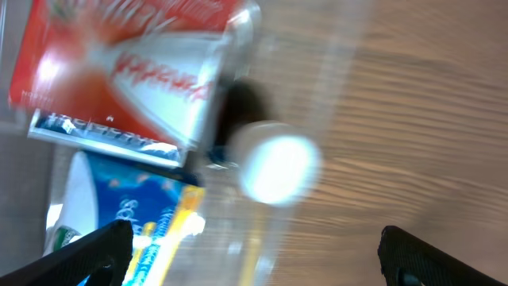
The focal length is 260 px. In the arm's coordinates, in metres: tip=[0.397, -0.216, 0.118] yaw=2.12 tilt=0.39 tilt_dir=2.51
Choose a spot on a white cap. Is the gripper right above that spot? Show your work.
White cap: pixel (275, 155)
Spot straight below the gripper: (199, 140)
Error right in the image ≈ 0.013 m
Error up in the image ≈ 0.026 m (measured in the arm's xy plane; from this camera angle, the point appears below the landing spot)
Image right, in the arm's axes = (cos(yaw), sin(yaw)) = (cos(2.12), sin(2.12)) = (-0.522, 0.853)
Image up, in the arm's axes = (-sin(yaw), cos(yaw)) = (-0.853, -0.522)
Move = error right * image right + error up * image up = 0.013 * (-0.522, 0.853) + 0.026 * (-0.853, -0.522) = (-0.029, -0.002) m
New position = tip + move = (0.397, -0.216) + (-0.029, -0.002) = (0.368, -0.218) m
Length of the move = sqrt((-0.029)^2 + (-0.002)^2) = 0.029 m
Lined up (within 0.02 m)? 0.029 >= 0.02, so no
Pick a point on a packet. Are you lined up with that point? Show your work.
Packet: pixel (113, 191)
Spot straight below the gripper: (199, 140)
Error right in the image ≈ -0.060 m
Error up in the image ≈ -0.018 m
Image right, in the arm's axes = (cos(yaw), sin(yaw)) = (cos(2.12), sin(2.12)) = (-0.522, 0.853)
Image up, in the arm's axes = (-sin(yaw), cos(yaw)) = (-0.853, -0.522)
Move = error right * image right + error up * image up = -0.060 * (-0.522, 0.853) + (-0.018) * (-0.853, -0.522) = (0.047, -0.042) m
New position = tip + move = (0.397, -0.216) + (0.047, -0.042) = (0.444, -0.258) m
Length of the move = sqrt(0.047^2 + (-0.042)^2) = 0.063 m
Lined up (within 0.02 m)? 0.063 >= 0.02, so no
